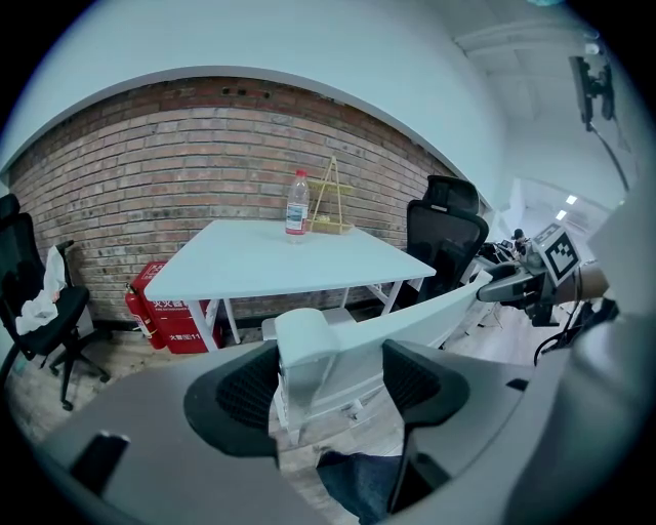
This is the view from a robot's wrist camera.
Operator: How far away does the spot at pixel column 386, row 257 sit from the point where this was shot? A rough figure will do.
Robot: Around 536 mm.
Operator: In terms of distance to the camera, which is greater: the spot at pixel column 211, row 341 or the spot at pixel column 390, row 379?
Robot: The spot at pixel column 211, row 341 is deeper.
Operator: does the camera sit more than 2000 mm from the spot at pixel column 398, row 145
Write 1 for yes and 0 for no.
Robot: 0
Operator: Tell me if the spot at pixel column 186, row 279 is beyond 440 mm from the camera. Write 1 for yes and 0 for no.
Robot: 0
